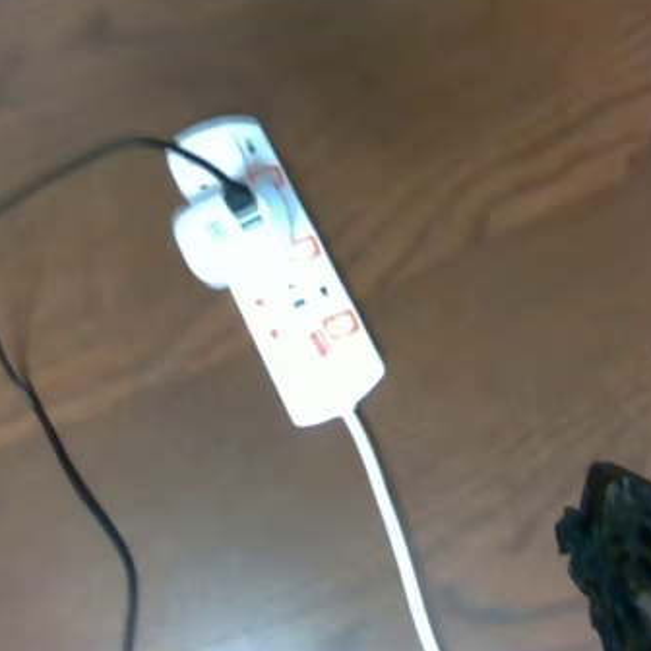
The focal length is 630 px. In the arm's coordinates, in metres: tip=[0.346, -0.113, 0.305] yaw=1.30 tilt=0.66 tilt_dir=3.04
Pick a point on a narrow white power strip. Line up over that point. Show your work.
Narrow white power strip: pixel (248, 239)
Spot straight below the gripper: (304, 465)
Error right in the image ~ -0.029 m
Error up in the image ~ 0.133 m
Image right, in the arm's axes = (cos(yaw), sin(yaw)) = (cos(1.30), sin(1.30)) = (0.267, 0.964)
Image up, in the arm's axes = (-sin(yaw), cos(yaw)) = (-0.964, 0.267)
Move = error right * image right + error up * image up = -0.029 * (0.267, 0.964) + 0.133 * (-0.964, 0.267) = (-0.136, 0.008) m
Goal = tip + move = (0.346, -0.113) + (-0.136, 0.008) = (0.210, -0.105) m
Distance to move = sqrt((-0.136)**2 + 0.008**2) = 0.136 m
Lined up before moving (within 0.02 m)? 0.136 >= 0.02, so no
